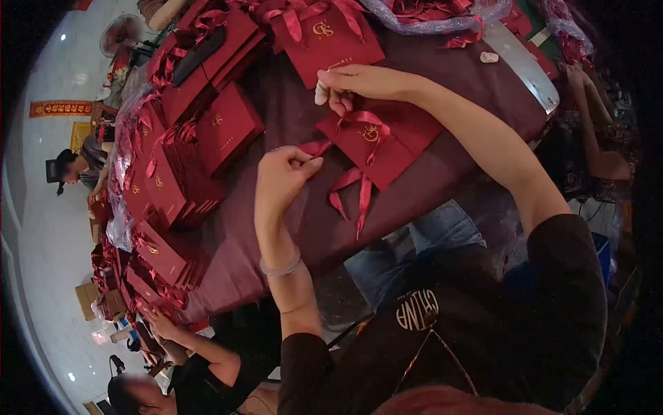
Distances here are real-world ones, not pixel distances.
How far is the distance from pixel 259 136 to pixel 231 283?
12.39 inches

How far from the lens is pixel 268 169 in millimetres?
262

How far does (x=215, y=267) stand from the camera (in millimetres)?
433

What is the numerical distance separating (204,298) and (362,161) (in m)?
0.53

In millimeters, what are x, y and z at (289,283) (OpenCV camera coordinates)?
(-54, 110, 308)

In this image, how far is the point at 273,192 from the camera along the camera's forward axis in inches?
10.33

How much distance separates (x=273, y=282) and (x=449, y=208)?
0.45m

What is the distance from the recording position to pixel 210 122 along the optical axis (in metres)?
0.35

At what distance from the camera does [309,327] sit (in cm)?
30.2

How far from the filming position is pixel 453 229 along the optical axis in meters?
0.46

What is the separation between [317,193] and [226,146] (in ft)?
0.61

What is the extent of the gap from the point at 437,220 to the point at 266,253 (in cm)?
41.9

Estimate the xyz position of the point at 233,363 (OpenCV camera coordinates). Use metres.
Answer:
(-0.309, 0.511, 0.525)

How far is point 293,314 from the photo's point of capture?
32.0 cm

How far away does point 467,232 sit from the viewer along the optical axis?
0.44m

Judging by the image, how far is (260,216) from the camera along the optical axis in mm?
266

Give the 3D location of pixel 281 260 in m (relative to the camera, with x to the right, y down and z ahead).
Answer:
(-0.061, 0.069, 0.288)
